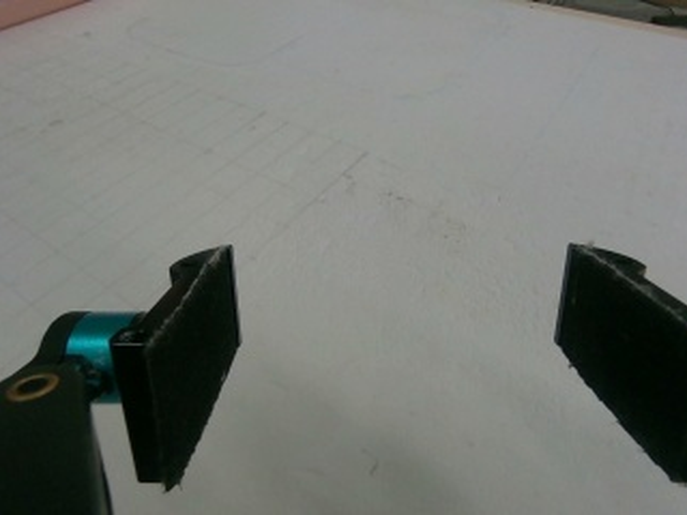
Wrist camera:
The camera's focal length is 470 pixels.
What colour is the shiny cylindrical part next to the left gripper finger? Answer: It is teal.
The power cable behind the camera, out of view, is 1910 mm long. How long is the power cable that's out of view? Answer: 1910 mm
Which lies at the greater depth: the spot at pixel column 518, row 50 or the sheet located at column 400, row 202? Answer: The spot at pixel column 518, row 50 is farther.
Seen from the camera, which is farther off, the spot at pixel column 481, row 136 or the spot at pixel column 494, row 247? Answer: The spot at pixel column 481, row 136.
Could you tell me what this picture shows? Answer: Two dark gripper fingers reach over a mostly bare, whitish surface marked with faint lines and a few smudges.
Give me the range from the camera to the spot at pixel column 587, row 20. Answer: About 37.9 cm.
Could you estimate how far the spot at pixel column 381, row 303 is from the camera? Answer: It's 18.9 cm away.
